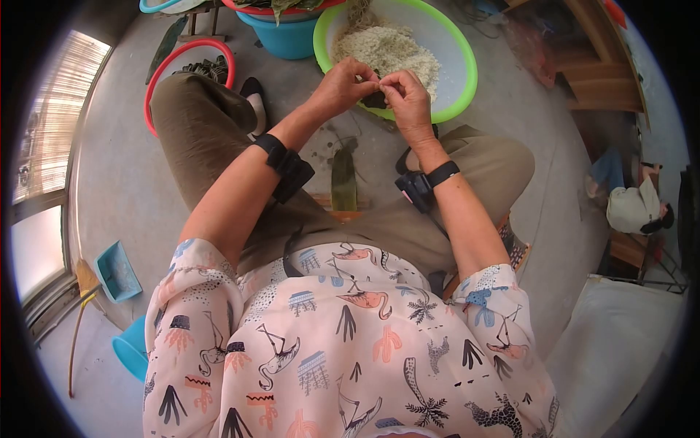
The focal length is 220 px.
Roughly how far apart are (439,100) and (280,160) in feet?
1.541

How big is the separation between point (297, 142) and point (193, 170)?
0.157m

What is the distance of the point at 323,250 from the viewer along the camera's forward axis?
11.63 inches

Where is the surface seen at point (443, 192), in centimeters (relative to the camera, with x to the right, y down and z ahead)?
(13.0, -4.4, 31.1)

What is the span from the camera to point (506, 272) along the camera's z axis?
24.7 cm

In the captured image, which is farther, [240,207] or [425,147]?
[425,147]

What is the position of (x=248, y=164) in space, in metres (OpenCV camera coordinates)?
(-0.121, -0.066, 0.228)

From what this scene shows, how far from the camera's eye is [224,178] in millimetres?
220

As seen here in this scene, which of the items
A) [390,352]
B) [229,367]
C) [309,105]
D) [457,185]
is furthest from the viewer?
[457,185]

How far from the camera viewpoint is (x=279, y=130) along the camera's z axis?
25.0 cm

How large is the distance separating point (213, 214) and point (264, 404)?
0.613 ft

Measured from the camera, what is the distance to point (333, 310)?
18.2 cm

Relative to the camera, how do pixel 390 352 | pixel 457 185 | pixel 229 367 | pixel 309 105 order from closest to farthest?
pixel 229 367
pixel 390 352
pixel 309 105
pixel 457 185

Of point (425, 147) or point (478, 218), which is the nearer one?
point (478, 218)

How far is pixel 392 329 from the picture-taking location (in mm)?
197

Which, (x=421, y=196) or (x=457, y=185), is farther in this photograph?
(x=421, y=196)

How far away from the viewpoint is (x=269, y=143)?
24.3cm

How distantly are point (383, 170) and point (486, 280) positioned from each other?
59.9 centimetres

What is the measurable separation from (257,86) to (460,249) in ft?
2.539

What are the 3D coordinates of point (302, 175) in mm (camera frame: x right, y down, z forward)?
(-78, -69, 320)

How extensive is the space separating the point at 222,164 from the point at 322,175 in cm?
50.7

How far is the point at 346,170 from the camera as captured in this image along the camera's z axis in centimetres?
76.8

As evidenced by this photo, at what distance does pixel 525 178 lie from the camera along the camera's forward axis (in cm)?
32.3
